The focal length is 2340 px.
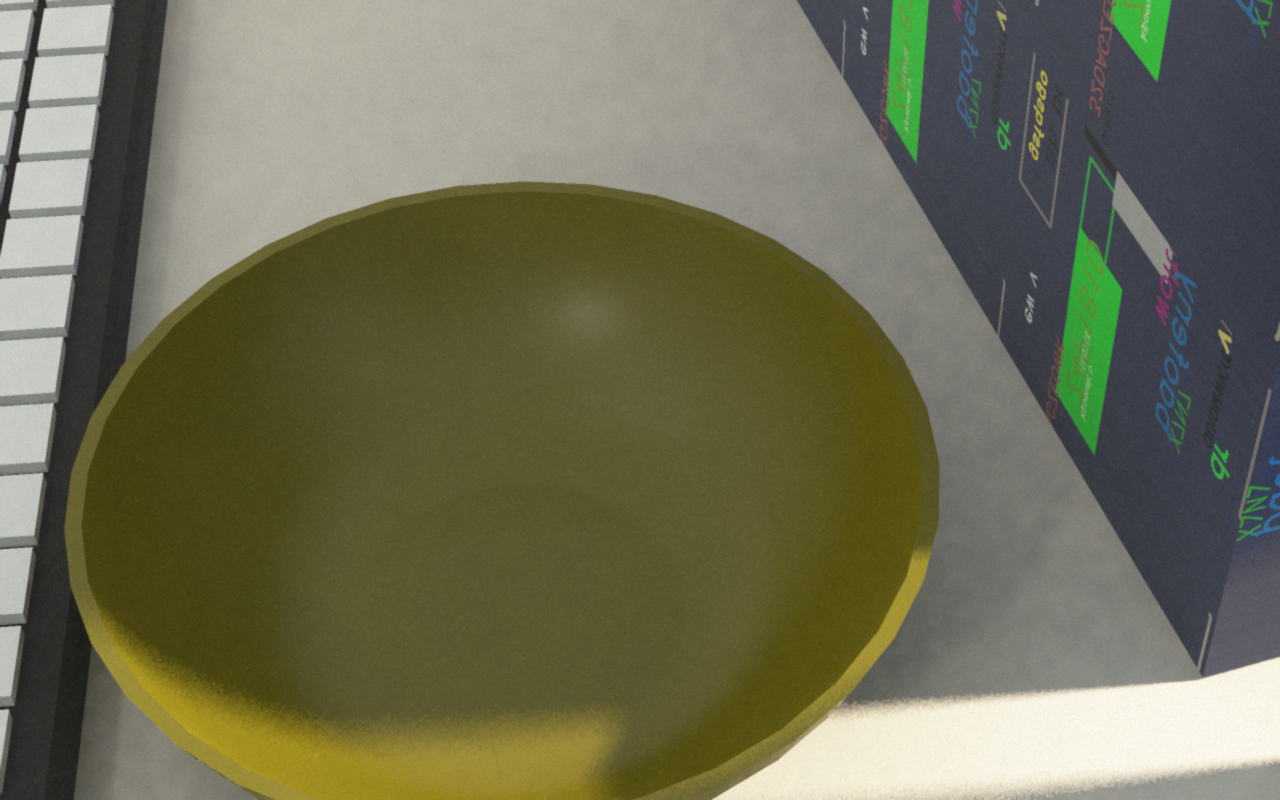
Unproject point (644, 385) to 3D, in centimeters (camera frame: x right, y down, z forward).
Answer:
(0.1, -0.3, 47.4)

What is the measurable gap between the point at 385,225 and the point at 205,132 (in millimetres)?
105

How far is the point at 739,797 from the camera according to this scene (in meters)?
0.421

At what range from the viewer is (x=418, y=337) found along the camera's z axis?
476 mm

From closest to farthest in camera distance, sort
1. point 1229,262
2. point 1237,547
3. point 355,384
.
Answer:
point 1229,262, point 1237,547, point 355,384

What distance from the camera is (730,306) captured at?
46.5cm

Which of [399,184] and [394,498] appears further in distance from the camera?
[399,184]

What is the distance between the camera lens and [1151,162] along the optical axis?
1.327 feet

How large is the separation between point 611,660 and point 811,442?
5.7 cm

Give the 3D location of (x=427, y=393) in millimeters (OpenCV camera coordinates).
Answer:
(-43, -1, 476)

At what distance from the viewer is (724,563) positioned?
45.3 cm

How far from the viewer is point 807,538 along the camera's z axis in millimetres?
443

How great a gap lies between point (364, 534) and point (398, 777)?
0.198 ft

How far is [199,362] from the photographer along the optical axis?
45.2cm

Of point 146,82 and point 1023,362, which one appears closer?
point 1023,362

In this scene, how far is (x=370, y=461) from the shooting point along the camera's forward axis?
0.470m

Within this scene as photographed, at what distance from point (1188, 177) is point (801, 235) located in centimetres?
14.4

